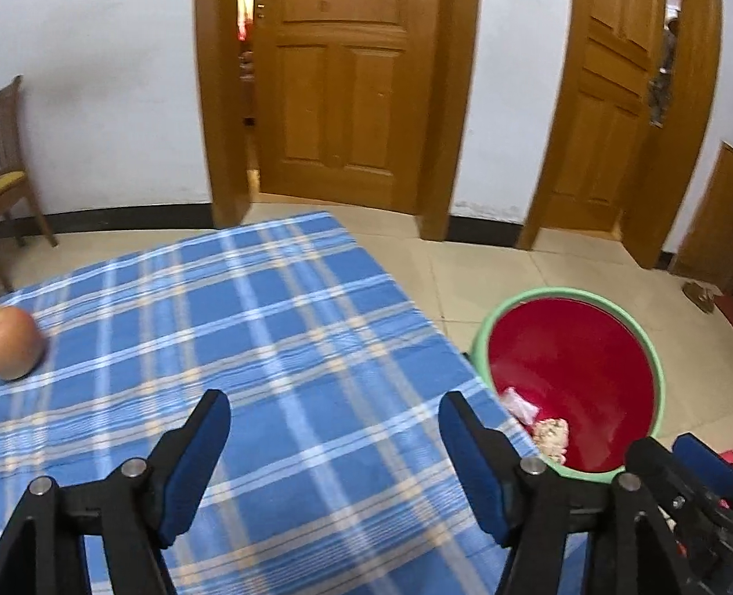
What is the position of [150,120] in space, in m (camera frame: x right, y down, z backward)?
(-0.834, -0.704, -1.086)

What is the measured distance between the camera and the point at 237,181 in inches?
54.75

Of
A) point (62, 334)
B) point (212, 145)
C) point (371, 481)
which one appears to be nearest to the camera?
point (371, 481)

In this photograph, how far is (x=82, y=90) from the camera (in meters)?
0.926

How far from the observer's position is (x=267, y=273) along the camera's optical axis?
1.191 ft

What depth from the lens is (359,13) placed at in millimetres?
1086

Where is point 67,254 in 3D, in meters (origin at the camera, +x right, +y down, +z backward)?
(-1.432, -0.217, -1.260)

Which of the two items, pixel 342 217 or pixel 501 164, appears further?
pixel 342 217

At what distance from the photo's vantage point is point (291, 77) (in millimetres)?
1312

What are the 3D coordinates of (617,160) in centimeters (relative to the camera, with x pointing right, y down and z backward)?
(139.2, -74.4, -149.7)

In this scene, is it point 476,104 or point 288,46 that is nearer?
point 476,104

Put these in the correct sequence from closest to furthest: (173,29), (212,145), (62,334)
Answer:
1. (62,334)
2. (173,29)
3. (212,145)

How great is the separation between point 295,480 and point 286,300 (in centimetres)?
17.5

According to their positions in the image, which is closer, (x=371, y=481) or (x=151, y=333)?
(x=371, y=481)

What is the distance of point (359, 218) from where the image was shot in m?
1.579

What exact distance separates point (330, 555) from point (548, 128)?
4.802 feet

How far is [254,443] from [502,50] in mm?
1339

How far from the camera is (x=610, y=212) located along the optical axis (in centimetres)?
170.5

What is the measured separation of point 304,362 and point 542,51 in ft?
4.416

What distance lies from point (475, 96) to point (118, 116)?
1387 mm

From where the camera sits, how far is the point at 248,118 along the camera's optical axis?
4.870 ft

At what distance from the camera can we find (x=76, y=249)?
128.9 centimetres
